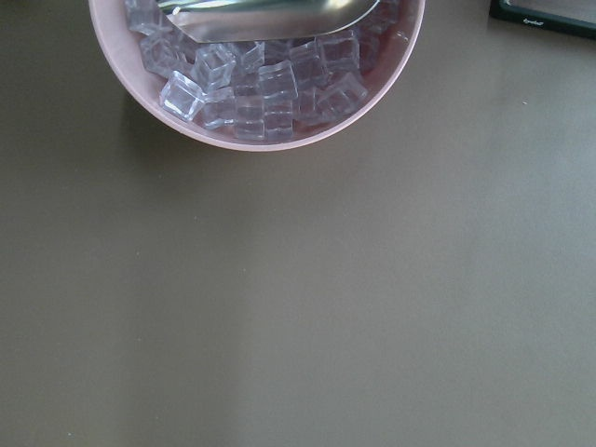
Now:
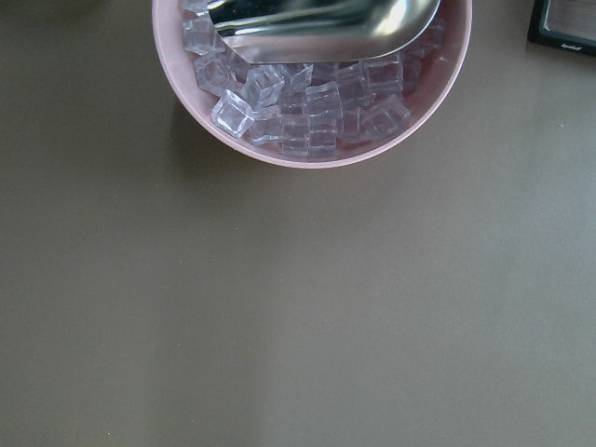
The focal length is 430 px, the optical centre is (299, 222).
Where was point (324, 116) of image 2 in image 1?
[279, 97]
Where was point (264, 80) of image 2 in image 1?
[215, 60]
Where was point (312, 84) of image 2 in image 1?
[266, 63]
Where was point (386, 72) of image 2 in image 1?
[341, 49]
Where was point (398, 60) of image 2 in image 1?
[353, 36]
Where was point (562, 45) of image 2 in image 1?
[525, 20]
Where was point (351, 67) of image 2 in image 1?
[306, 45]
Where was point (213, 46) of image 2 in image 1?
[159, 24]
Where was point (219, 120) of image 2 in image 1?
[167, 104]
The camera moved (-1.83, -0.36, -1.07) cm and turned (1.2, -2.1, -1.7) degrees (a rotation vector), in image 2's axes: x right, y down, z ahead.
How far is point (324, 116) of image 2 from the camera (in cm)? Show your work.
Match in image 1: (279, 97)
Lens distortion: small
Corrected for the turn = (279, 97) rotated by (-1.2, 2.1, 1.7) degrees = (298, 107)
Shift in x = 298 - 324 = -26 px
Pixels from centre = 298 - 299 = -1 px
Depth = (focal length · move right - pixels from centre · move ahead) / shift = (430 · (-1.83) - (-1) · (-1.07)) / (-26) = (-786.9 - 1.07) / (-26) = -787.97 / (-26) = 30.3 cm
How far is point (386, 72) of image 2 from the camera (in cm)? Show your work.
Match in image 1: (341, 49)
Lens distortion: small
Corrected for the turn = (341, 49) rotated by (-1.2, 2.1, 1.7) degrees = (362, 60)
Shift in x = 362 - 386 = -24 px
Pixels from centre = 362 - 299 = 63 px
Depth = (focal length · move right - pixels from centre · move ahead) / shift = (430 · (-1.83) - 63 · (-1.07)) / (-24) = (-786.9 - (-67.41)) / (-24) = -719.49 / (-24) = 30.0 cm
